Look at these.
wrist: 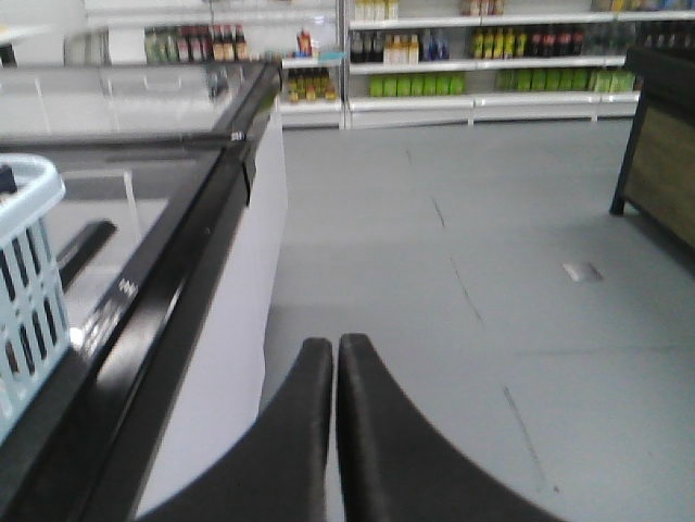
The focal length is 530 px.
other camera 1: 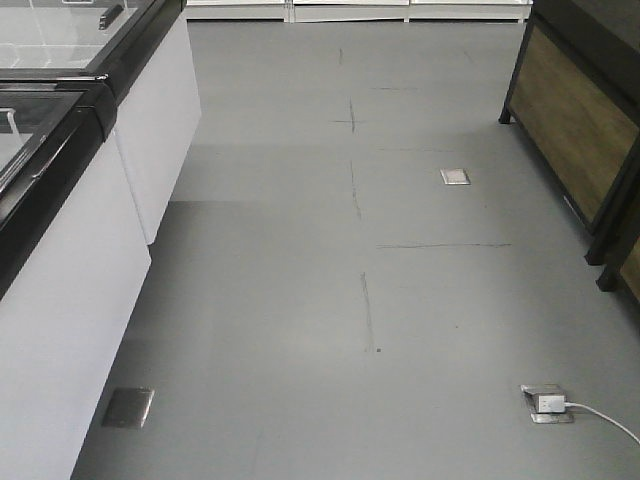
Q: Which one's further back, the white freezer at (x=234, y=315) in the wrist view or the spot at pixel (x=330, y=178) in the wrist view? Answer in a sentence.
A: The more distant is the spot at pixel (x=330, y=178) in the wrist view.
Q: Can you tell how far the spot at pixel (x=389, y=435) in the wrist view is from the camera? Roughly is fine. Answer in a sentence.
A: The spot at pixel (x=389, y=435) in the wrist view sits about 8 centimetres away.
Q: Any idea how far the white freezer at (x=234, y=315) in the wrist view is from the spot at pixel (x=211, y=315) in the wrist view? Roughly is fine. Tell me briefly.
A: Straight line: 17 centimetres.
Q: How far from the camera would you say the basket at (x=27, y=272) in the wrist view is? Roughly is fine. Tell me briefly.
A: Depth: 36 centimetres.
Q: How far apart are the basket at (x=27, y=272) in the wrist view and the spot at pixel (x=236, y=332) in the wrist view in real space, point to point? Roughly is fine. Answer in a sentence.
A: The distance is about 52 centimetres.
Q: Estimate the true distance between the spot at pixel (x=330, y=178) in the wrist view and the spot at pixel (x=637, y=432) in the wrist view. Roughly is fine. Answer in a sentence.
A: It comes to 200 centimetres.
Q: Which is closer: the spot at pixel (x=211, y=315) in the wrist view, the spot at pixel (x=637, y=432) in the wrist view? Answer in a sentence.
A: The spot at pixel (x=211, y=315) in the wrist view is closer to the camera.
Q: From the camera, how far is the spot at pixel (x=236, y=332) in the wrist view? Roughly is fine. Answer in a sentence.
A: It's roughly 86 centimetres from the lens.
